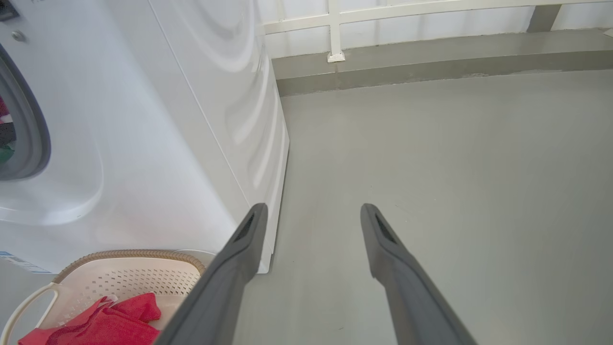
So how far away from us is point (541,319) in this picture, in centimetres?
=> It's 33.7 cm away.
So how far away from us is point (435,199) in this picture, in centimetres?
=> It's 51.9 cm away.
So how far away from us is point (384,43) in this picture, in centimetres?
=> It's 99.7 cm away.
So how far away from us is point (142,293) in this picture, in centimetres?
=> It's 46.6 cm away.
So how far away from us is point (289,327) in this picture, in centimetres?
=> It's 39.4 cm away.
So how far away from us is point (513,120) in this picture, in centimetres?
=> It's 65.0 cm away.
